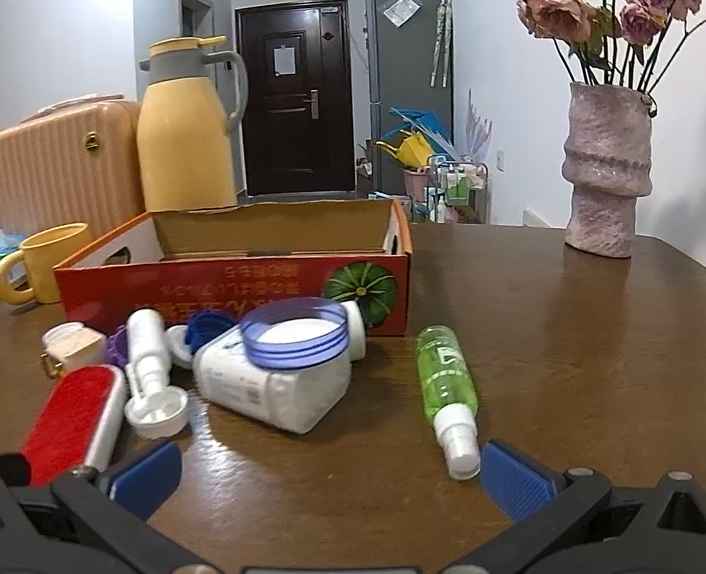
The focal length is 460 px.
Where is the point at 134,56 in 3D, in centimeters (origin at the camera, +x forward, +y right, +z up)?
(239.8, -133.5, 148.1)

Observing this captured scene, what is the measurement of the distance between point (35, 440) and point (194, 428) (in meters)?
0.10

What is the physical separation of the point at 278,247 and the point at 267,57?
4547mm

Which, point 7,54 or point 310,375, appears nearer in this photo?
point 310,375

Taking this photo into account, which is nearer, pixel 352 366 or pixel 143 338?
pixel 143 338

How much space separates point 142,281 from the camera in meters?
0.37

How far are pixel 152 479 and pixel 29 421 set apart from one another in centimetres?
25.8

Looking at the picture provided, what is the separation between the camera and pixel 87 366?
0.29m

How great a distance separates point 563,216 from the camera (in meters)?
1.25

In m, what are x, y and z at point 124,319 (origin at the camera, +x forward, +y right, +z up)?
(0.385, -0.208, -0.026)

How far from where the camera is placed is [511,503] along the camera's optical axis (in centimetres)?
10.6

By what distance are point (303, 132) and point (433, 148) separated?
2.37 metres

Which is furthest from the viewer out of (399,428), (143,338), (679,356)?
(679,356)

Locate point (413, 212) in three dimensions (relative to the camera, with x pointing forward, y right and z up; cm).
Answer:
(277.4, 36.7, 45.2)

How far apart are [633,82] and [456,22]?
8.137ft

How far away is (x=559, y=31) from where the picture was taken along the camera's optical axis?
408mm

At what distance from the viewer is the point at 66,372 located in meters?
0.30

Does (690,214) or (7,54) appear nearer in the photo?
(690,214)

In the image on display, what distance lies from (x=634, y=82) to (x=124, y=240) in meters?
0.69

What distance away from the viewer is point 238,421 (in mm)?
280

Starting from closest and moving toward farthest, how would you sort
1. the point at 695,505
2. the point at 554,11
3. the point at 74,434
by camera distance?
the point at 695,505 → the point at 74,434 → the point at 554,11

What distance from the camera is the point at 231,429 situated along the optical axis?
0.27m

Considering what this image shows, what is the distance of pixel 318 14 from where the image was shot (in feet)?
13.74
